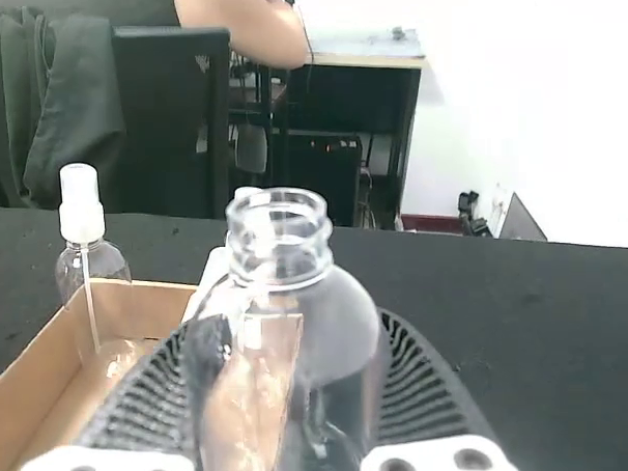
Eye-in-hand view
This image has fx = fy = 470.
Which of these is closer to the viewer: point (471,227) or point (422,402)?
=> Point (422,402)
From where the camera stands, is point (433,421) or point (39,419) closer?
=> Point (433,421)
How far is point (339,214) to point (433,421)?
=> 159.1 centimeters
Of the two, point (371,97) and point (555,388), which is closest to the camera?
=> Point (555,388)
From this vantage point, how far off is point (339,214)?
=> 167.3 centimeters
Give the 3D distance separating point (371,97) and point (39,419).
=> 154.1 centimeters
